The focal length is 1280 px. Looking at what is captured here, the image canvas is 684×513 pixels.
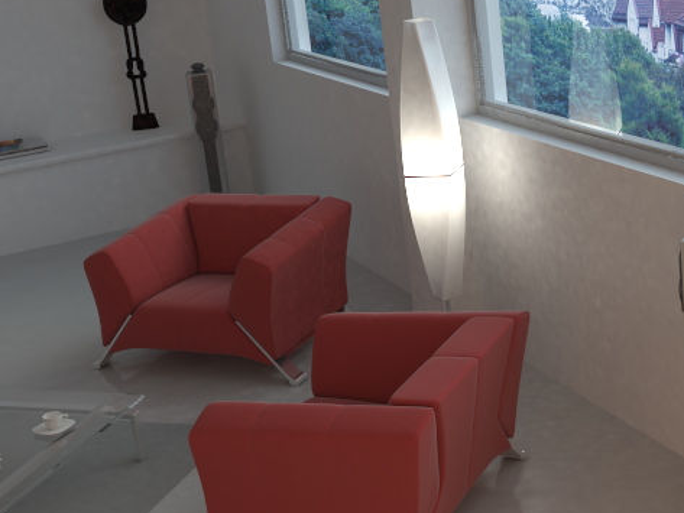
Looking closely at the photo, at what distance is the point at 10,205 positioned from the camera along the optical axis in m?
9.47

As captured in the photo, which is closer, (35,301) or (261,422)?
(261,422)

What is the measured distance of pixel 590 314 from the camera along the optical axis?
573cm

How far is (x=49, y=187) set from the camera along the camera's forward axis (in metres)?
9.54

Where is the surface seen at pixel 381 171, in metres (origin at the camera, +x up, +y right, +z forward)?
(0.51, 0.23, 7.64)

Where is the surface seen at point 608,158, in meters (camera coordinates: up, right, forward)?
(0.42, 1.13, 5.36)

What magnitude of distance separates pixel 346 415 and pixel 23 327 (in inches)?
158

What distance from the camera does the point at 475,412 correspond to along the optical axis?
15.7 feet

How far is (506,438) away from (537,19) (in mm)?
1935

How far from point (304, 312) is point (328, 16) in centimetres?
232

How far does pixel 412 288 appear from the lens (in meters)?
7.07

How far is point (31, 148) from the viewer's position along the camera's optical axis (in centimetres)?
963

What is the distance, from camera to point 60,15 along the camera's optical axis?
32.3 feet

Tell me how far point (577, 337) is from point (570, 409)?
331 mm

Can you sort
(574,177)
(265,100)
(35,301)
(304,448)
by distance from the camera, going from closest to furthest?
1. (304,448)
2. (574,177)
3. (35,301)
4. (265,100)

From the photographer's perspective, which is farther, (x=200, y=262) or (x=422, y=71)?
(x=200, y=262)

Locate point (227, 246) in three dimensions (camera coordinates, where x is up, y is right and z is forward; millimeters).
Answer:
(60, -630, 7222)

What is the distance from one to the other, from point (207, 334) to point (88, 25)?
4.16 m

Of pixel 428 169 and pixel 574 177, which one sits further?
pixel 428 169

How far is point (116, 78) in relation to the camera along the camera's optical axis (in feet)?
33.2

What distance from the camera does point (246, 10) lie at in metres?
9.31

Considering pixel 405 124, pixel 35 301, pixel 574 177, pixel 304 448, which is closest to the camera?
pixel 304 448

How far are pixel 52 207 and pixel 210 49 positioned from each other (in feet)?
6.05
